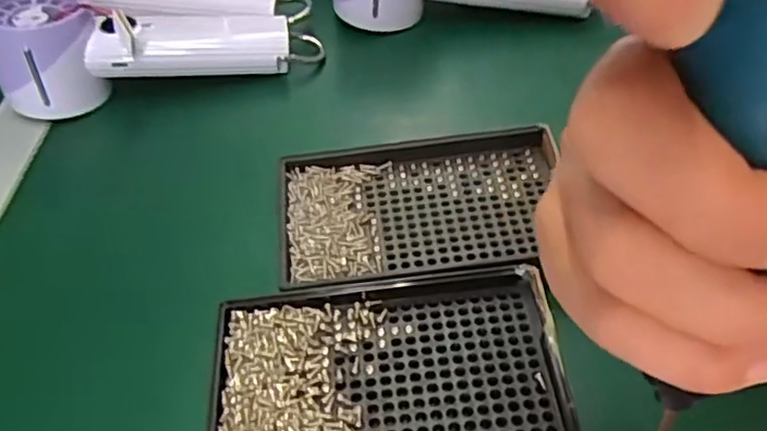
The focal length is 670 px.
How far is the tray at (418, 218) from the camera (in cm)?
32.7
